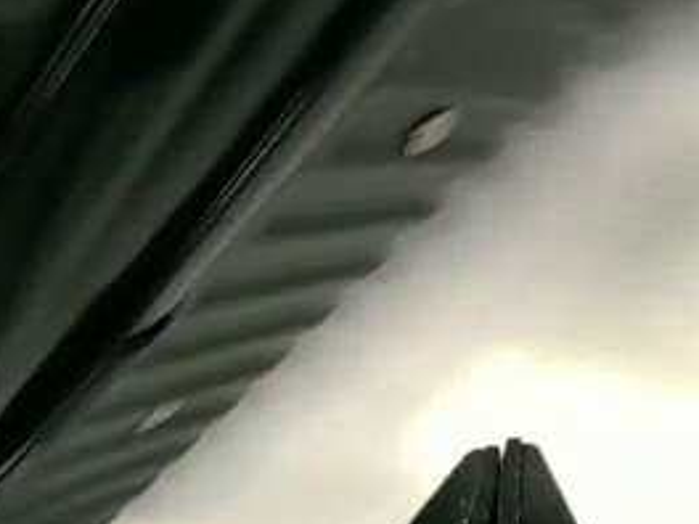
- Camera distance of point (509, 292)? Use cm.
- 25.3 cm
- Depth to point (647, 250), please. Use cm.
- 23.1 cm
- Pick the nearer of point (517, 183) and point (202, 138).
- Point (202, 138)
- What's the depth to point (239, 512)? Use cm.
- 31.0 cm
